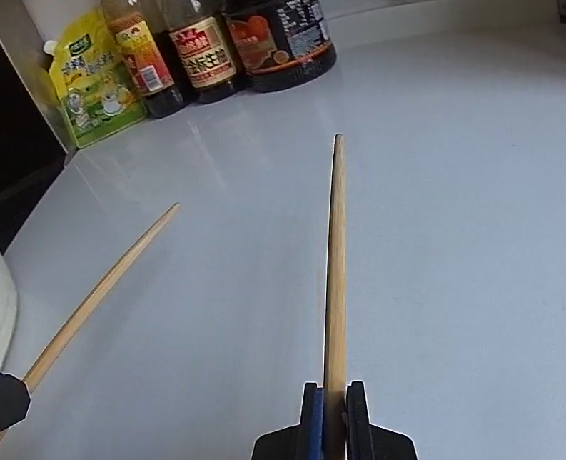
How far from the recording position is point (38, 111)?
0.521 m

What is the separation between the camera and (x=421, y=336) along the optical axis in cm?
17.8

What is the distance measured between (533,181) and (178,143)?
336 millimetres

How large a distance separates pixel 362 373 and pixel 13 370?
0.835 ft

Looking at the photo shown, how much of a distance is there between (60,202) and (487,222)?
44.3cm

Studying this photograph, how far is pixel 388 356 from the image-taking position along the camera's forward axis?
0.577ft

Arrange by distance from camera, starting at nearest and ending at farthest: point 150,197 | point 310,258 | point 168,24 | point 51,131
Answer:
point 310,258 < point 150,197 < point 168,24 < point 51,131

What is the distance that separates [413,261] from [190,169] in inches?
9.19

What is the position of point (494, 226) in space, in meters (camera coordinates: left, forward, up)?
(-0.109, 0.210, 0.004)

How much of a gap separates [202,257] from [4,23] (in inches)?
19.10

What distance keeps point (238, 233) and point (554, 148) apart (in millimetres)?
213

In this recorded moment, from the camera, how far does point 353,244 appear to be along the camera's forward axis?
0.236 metres

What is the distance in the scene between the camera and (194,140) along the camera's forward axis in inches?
16.91

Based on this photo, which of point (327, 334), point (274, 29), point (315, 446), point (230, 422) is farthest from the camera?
point (274, 29)

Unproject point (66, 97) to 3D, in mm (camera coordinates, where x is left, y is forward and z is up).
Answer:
(313, 559, 199)

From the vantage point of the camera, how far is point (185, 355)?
8.57 inches

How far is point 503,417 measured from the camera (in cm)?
13.7

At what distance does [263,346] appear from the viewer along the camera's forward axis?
204mm

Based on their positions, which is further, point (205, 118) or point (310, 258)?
point (205, 118)

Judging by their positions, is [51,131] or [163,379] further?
[51,131]

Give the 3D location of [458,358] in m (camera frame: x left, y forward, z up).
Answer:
(-0.071, 0.163, -0.051)

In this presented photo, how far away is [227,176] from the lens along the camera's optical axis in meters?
0.345

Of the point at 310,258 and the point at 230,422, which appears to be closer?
the point at 230,422
